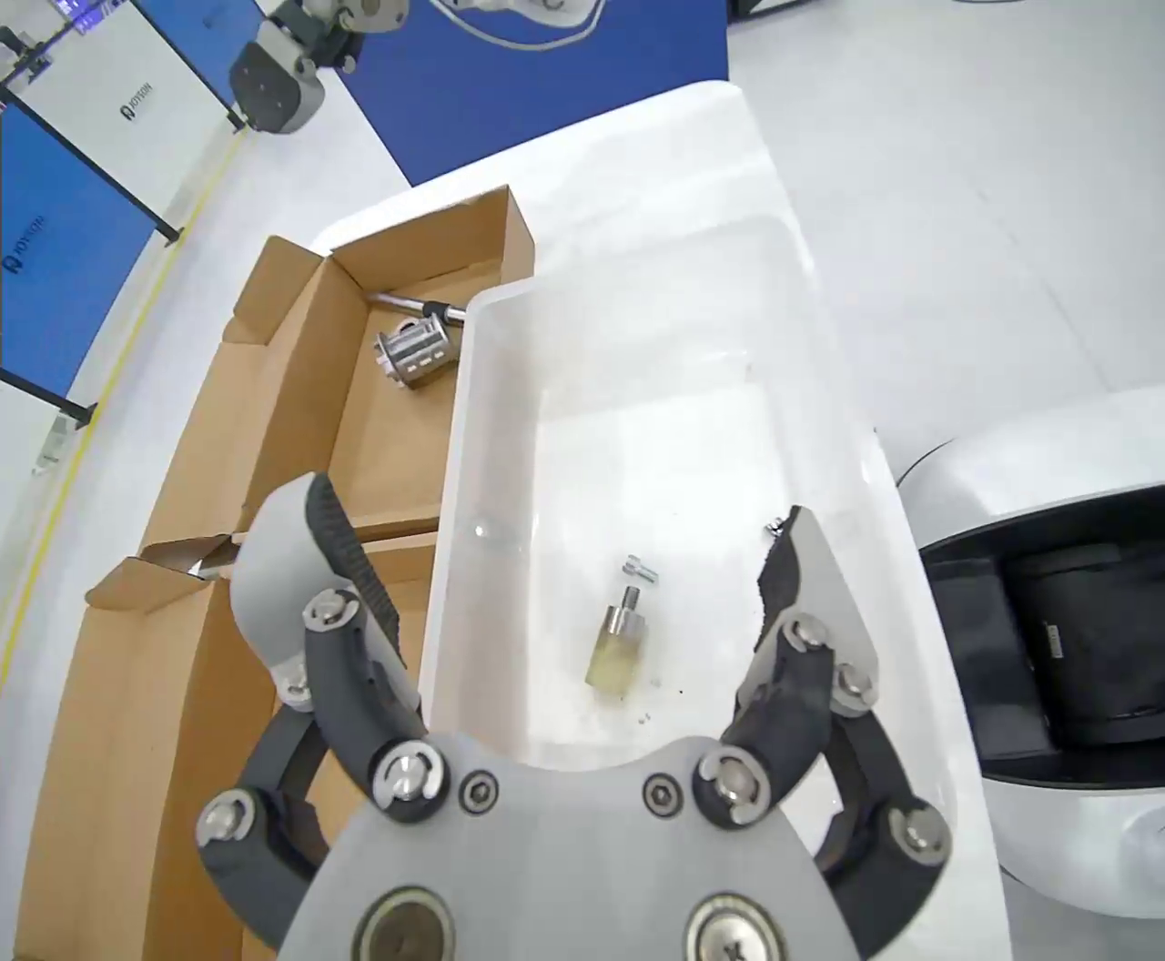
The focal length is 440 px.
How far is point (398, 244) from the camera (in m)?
0.437
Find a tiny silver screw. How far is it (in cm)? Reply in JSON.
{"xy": [639, 570], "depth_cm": 27.3}
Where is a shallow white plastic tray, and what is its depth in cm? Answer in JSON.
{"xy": [471, 435], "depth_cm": 25.7}
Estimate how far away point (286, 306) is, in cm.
50.3
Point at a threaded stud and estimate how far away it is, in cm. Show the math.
Location: (619, 643)
Edges: (605, 695), (636, 586)
Span in the image = sqrt((636 - 605)^2 + (695 - 586)^2) = 113 px
Physical span ≈ 6.4 cm
Distance = focal length * physical span / span in the image = 440 * 6.4 / 113 = 24.9 cm
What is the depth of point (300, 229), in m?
2.071
